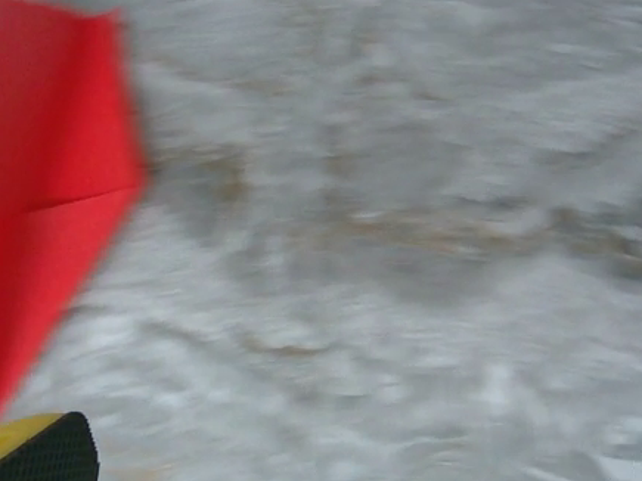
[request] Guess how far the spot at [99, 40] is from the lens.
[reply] About 28.8 centimetres.
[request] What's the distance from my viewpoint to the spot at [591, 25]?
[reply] The spot at [591, 25] sits about 27.2 centimetres away.
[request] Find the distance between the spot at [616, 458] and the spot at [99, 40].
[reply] Estimated: 30.4 centimetres.
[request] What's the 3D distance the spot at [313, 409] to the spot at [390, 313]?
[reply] About 5.2 centimetres apart.
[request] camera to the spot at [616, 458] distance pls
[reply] Estimated at 23.2 centimetres.
